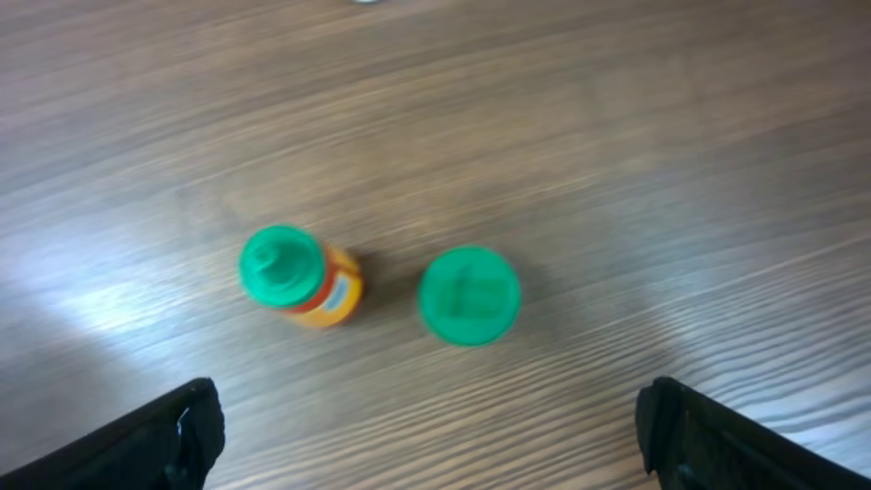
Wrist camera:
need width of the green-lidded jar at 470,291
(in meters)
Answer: The green-lidded jar at 470,291: about 0.065 m.
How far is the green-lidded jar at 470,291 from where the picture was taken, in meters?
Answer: About 0.286 m from the camera.
